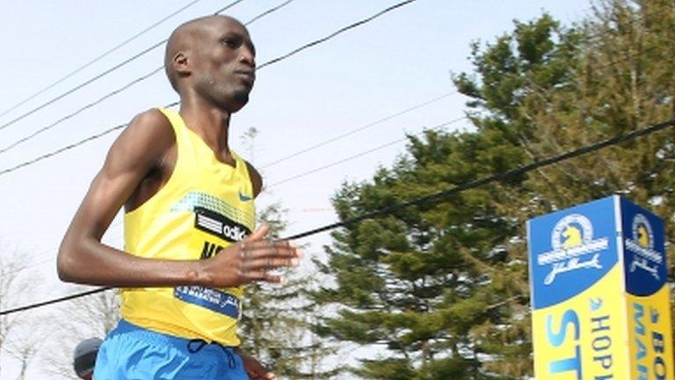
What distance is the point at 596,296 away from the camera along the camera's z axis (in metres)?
15.2

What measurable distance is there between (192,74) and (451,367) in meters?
29.7

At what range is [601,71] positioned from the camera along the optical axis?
75.6 ft

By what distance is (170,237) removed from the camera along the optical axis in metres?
3.21

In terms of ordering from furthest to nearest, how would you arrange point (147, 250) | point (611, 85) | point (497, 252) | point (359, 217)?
point (497, 252)
point (611, 85)
point (359, 217)
point (147, 250)

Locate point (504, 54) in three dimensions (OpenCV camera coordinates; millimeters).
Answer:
(4507, -3675, 32219)

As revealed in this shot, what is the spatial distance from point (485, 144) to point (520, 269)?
15.6ft

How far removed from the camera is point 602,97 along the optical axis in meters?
22.8

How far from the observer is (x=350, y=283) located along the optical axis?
118 feet

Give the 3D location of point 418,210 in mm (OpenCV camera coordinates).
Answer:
(2409, 612, 35281)

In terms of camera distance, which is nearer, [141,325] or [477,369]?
[141,325]

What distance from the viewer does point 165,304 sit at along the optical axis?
10.6ft

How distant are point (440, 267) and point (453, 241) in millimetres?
1065

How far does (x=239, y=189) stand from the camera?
3428 mm

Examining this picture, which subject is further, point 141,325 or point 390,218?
point 390,218

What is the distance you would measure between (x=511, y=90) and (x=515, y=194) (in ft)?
14.8

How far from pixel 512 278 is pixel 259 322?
1150cm

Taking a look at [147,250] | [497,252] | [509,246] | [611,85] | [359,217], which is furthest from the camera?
[497,252]

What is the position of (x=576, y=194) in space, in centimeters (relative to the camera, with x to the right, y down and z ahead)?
(460, 9, 2297)

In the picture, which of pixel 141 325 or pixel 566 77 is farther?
pixel 566 77

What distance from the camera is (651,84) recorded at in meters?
22.5

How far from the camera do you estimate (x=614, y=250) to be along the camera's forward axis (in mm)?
15125

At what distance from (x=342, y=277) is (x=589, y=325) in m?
21.4
